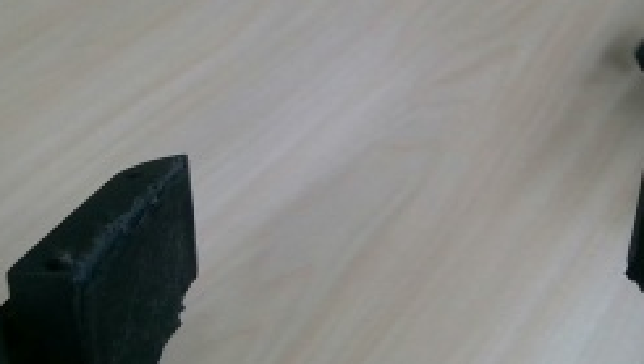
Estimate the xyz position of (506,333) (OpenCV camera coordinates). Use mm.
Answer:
(93, 76, 283)

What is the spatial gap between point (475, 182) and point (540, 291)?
0.225 feet

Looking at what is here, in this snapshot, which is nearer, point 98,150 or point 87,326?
point 87,326

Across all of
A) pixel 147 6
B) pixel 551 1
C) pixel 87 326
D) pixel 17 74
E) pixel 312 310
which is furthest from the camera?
pixel 551 1

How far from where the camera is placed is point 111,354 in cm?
7.2

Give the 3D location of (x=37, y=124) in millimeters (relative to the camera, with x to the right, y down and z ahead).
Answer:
(-148, -30, 306)

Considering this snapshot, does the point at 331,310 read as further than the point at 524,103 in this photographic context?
No

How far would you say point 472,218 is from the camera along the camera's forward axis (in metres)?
0.31

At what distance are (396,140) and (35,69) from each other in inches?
7.99

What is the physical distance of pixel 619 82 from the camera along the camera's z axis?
0.36 metres

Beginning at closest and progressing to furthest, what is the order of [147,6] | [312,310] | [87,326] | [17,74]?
[87,326]
[312,310]
[17,74]
[147,6]

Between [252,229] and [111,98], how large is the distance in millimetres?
109

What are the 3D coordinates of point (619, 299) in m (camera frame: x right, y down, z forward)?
(0.159, 0.063, 0.296)

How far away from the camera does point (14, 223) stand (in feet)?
0.93

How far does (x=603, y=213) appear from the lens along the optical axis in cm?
31.7

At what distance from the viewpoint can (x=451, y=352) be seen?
277 millimetres

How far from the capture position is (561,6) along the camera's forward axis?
383 millimetres

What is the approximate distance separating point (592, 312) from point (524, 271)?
4.1cm

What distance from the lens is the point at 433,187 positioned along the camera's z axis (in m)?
0.31

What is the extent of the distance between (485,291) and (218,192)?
0.482ft

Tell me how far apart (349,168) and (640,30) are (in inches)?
9.57

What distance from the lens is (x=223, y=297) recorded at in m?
0.28

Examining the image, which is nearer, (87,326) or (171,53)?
(87,326)
